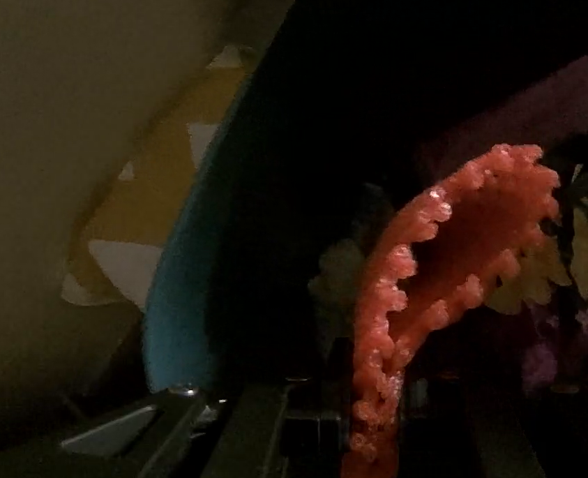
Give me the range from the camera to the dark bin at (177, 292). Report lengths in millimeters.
154 mm.
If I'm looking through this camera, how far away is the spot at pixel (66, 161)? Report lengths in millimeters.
399 mm.
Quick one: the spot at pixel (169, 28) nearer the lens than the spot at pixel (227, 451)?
No.
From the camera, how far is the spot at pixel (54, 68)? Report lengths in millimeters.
325 mm.
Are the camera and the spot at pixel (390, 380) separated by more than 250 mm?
No.
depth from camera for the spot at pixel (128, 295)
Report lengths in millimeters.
476 mm.
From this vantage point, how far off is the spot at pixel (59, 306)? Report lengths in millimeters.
528 mm.
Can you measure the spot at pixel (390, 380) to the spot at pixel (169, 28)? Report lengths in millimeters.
371 mm.
